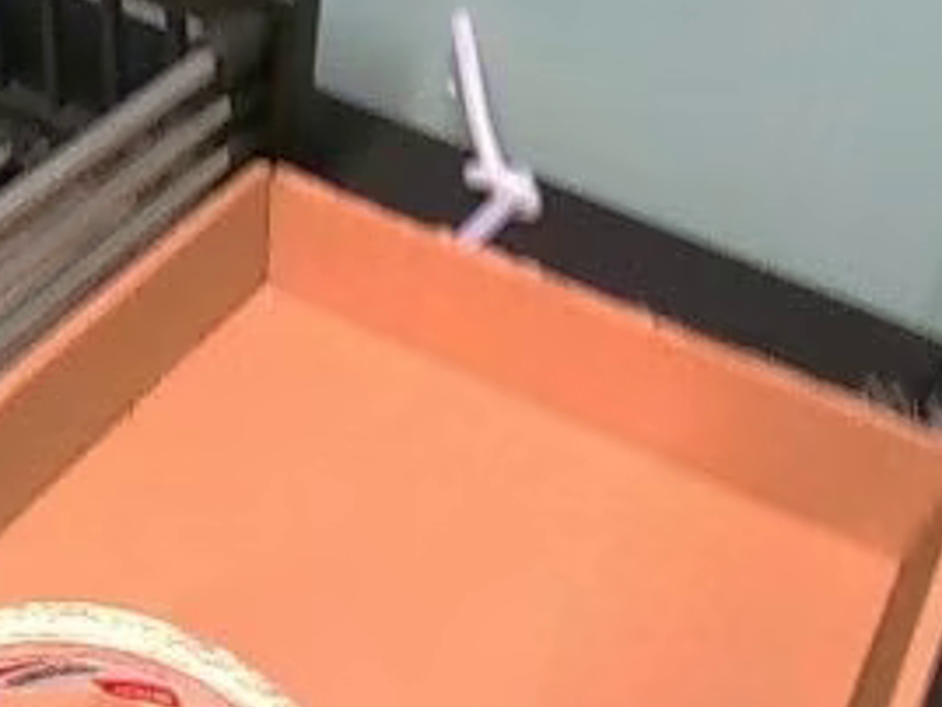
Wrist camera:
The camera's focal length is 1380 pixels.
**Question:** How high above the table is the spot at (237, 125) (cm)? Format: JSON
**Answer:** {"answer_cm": 5.6}

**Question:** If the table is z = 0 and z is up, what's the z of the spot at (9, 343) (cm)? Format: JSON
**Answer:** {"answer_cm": 4.5}

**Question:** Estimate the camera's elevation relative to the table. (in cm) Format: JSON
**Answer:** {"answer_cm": 25.1}

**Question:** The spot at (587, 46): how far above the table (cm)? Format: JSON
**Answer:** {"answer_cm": 4.5}

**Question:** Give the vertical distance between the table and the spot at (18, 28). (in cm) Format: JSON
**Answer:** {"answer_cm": 3.9}

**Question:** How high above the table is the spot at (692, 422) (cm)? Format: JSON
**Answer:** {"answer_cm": 1.8}

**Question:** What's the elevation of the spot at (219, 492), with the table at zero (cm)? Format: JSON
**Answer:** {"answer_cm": 0.0}

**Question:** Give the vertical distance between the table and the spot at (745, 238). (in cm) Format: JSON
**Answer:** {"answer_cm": 0.0}

